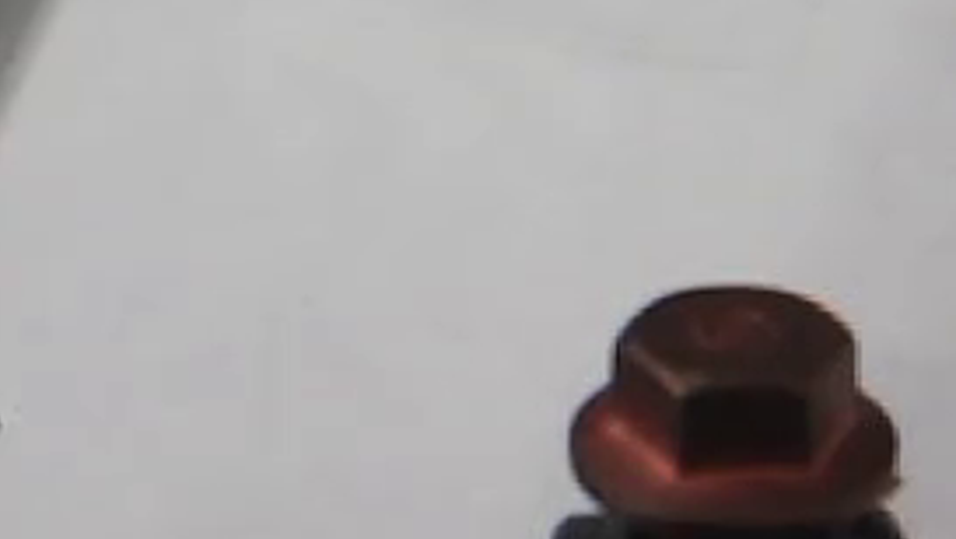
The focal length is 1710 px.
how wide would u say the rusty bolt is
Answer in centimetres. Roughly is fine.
Roughly 2 cm
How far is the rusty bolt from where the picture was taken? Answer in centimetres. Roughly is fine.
Roughly 10 cm
